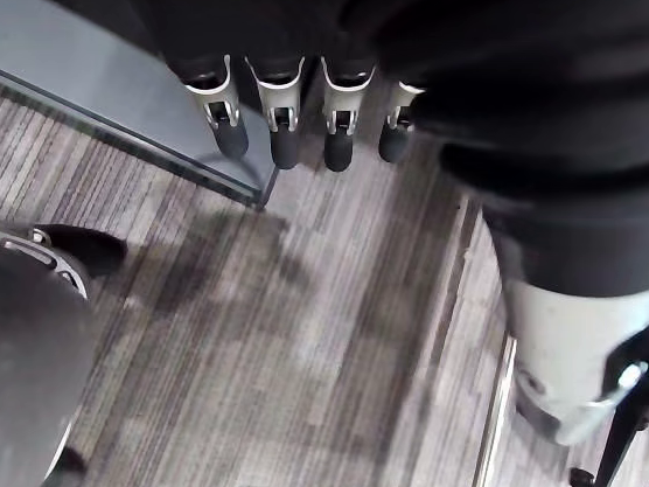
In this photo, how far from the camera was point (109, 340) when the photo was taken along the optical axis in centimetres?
52.5

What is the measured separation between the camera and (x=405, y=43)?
5.8cm

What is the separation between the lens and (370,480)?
67.7 cm

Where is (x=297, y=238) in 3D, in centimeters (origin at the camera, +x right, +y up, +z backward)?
(-4.9, 0.9, -64.0)

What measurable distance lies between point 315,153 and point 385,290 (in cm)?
29.8

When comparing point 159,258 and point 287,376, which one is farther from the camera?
point 287,376

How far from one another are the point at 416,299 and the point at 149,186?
1.752ft

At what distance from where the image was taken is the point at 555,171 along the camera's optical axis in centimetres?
5.9

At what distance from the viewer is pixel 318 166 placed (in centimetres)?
66.2

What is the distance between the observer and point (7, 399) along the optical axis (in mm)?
140

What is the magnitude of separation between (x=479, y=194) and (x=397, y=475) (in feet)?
2.60

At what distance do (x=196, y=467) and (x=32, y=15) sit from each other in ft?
2.10

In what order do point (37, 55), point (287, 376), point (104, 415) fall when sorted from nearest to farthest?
point (37, 55) < point (104, 415) < point (287, 376)

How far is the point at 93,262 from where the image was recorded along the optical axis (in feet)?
1.67

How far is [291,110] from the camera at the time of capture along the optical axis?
5.78 inches

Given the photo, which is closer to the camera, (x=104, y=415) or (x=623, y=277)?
(x=623, y=277)

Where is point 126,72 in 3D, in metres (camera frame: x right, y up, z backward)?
(-0.231, 0.199, -0.418)

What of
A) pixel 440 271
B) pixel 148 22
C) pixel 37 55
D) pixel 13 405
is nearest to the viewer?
pixel 148 22

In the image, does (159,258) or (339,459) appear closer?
(159,258)

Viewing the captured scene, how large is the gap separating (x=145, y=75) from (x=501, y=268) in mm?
473

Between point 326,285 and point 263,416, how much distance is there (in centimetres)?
24.9

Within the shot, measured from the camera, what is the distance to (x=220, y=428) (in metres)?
0.58

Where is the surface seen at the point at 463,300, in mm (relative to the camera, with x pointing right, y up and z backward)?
(307, -126, -776)
